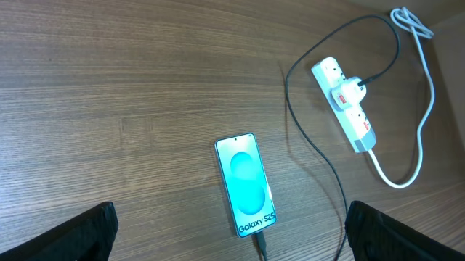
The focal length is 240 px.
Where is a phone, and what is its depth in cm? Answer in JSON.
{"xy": [237, 154], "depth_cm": 35.9}
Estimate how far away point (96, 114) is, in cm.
29.3
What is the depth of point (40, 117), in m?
0.27
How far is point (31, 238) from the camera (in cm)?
24.2
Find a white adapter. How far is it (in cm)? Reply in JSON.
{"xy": [344, 94], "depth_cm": 43.9}
